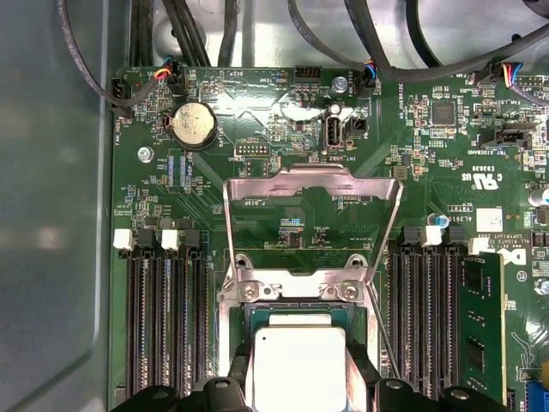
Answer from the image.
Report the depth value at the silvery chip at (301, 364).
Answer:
about 144 mm
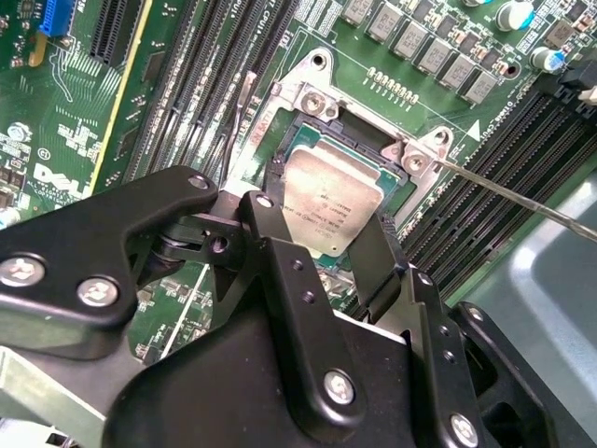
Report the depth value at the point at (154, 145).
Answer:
about 146 mm
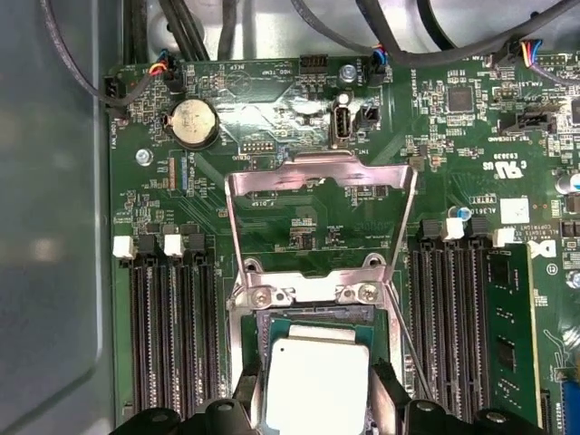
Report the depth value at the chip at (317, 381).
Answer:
about 147 mm
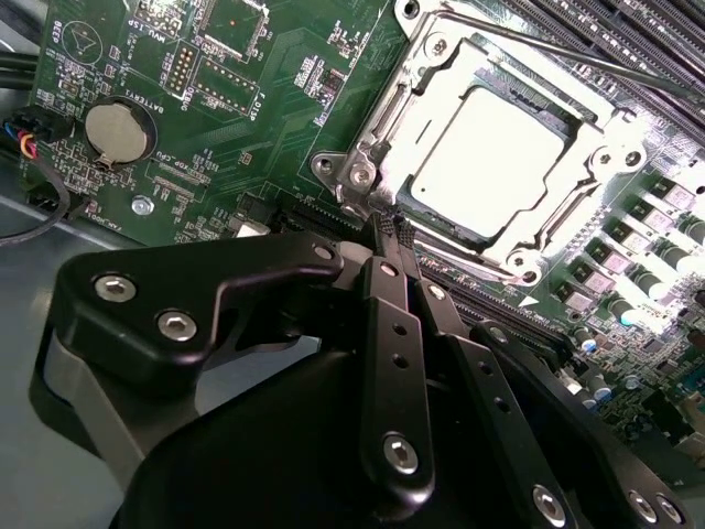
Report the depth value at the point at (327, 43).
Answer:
about 136 mm
